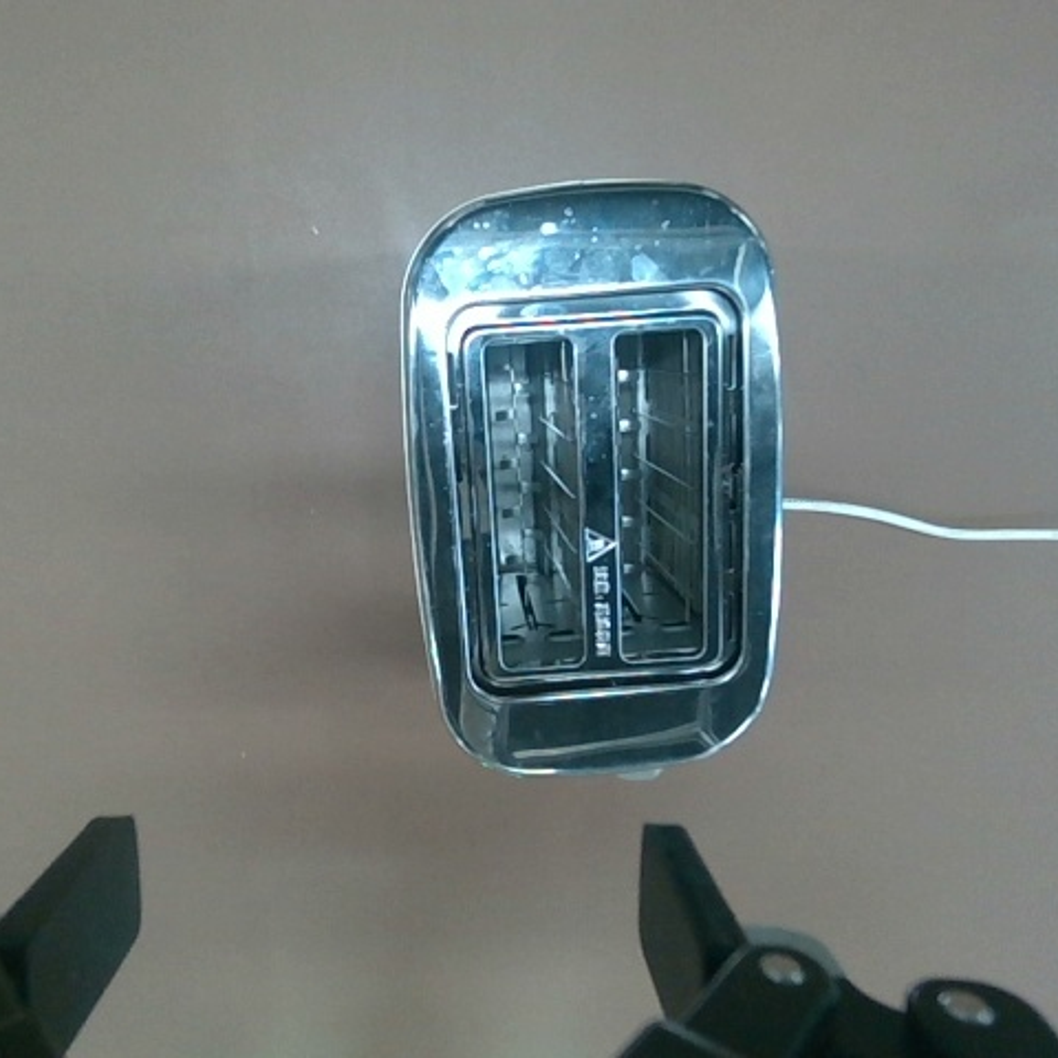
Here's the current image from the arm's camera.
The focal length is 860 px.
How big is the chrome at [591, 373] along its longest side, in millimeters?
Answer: 247
